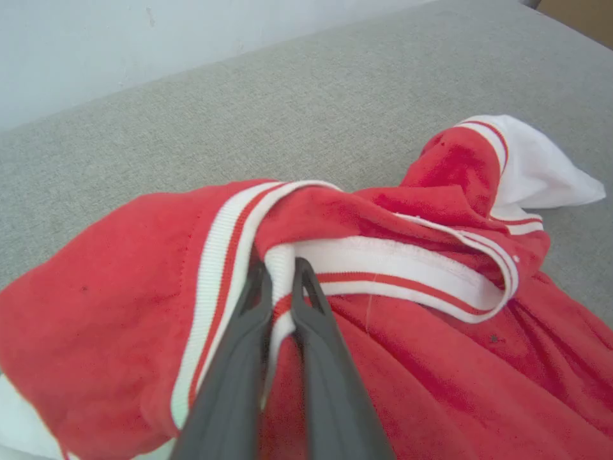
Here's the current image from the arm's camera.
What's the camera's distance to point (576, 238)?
21 cm

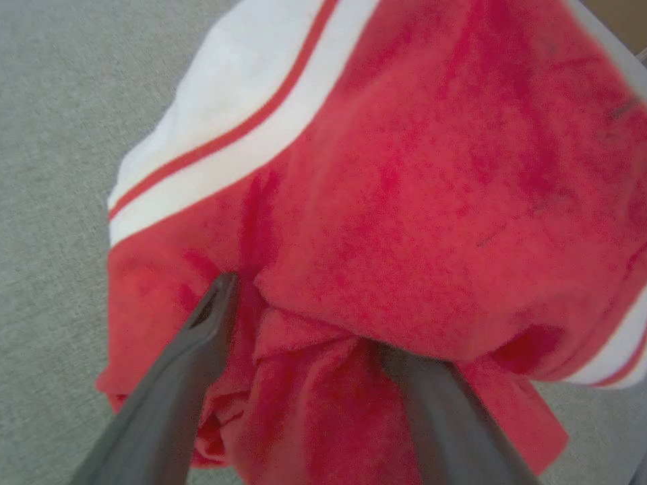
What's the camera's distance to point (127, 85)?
18 cm

